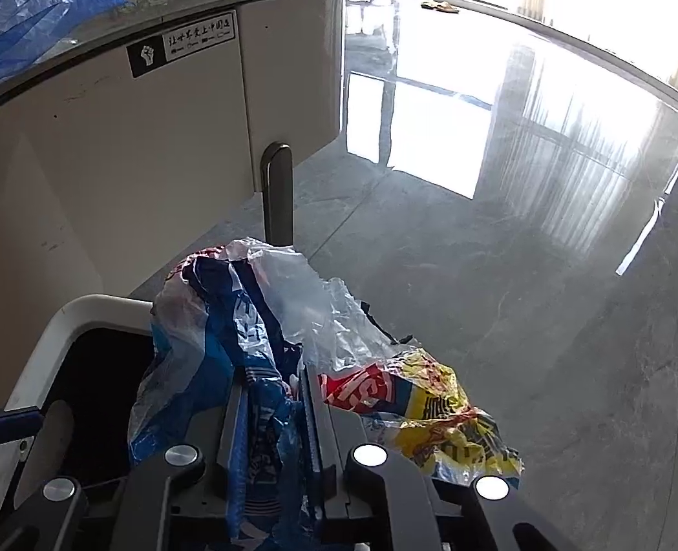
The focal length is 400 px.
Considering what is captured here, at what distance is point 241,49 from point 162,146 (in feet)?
0.406

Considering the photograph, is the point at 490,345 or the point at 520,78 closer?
the point at 490,345

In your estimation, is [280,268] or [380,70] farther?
[380,70]

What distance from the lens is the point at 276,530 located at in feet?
0.300

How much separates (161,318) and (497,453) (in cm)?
12.5

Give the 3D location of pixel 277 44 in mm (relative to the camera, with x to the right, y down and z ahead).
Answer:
(-56, -245, 365)

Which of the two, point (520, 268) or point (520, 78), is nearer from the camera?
point (520, 268)

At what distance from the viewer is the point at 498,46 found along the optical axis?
6.192 feet

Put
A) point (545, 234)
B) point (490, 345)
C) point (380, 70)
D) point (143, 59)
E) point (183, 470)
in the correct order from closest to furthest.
point (183, 470)
point (143, 59)
point (490, 345)
point (545, 234)
point (380, 70)

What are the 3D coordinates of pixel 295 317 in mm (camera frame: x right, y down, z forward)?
(-15, 14, 134)

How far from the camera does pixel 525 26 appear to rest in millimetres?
2613

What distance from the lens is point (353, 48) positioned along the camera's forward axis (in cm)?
152.6

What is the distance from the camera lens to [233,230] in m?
0.668

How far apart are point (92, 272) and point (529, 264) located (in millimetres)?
670

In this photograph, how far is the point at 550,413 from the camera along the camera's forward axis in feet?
1.553

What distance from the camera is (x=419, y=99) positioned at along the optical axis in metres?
1.155

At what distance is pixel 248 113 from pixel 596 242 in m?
0.749

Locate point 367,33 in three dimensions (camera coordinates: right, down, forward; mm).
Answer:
(190, -1234, 1760)

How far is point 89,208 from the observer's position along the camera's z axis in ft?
0.887

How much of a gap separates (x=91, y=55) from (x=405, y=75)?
131.5 cm

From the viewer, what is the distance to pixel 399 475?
0.231 ft

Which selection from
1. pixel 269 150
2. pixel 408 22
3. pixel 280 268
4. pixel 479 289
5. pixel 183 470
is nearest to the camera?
pixel 183 470

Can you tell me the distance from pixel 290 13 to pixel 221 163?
0.184 meters
